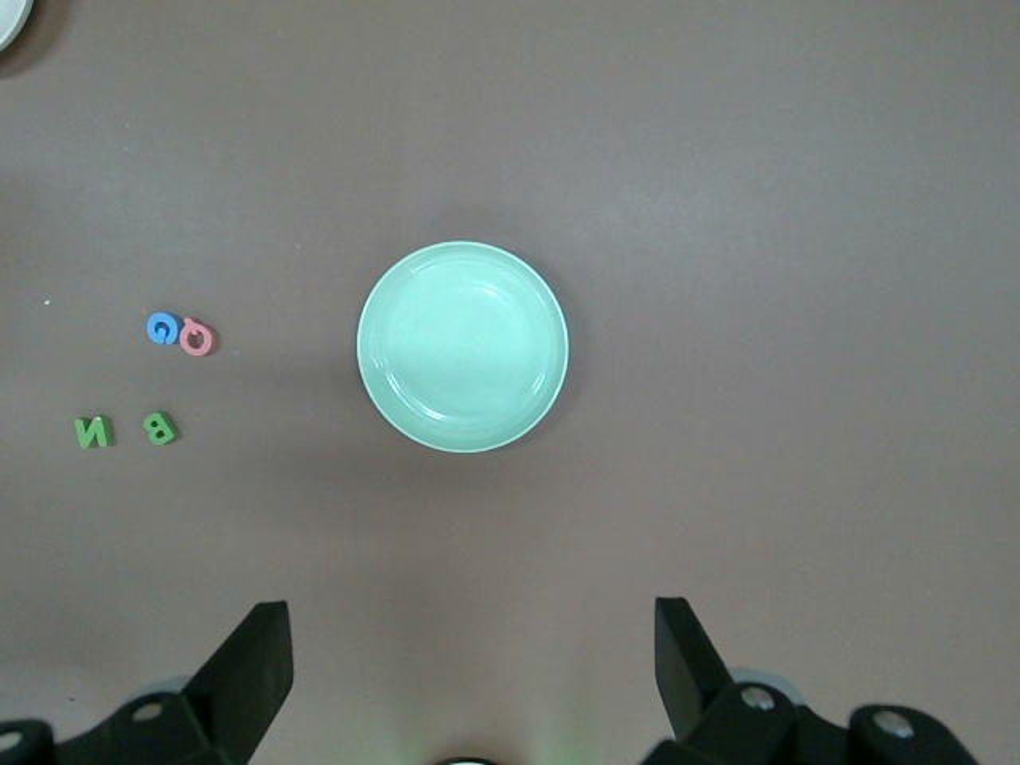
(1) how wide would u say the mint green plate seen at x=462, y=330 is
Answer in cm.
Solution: 19.8
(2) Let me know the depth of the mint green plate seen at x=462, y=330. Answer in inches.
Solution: 23.4
